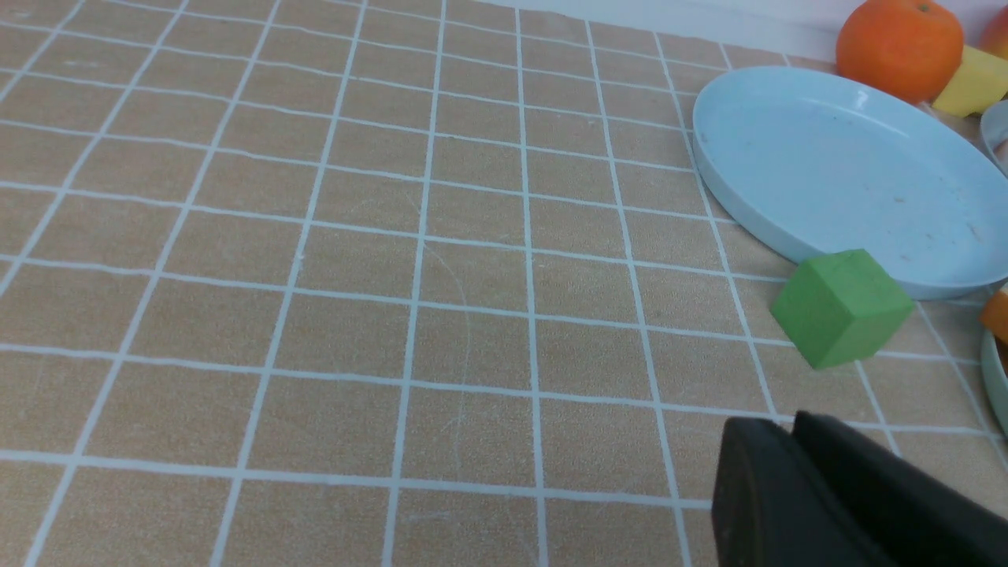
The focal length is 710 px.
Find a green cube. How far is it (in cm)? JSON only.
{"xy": [842, 307], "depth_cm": 27.9}
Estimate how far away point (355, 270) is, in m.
0.286
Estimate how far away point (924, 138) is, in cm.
43.1
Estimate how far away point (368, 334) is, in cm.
26.6
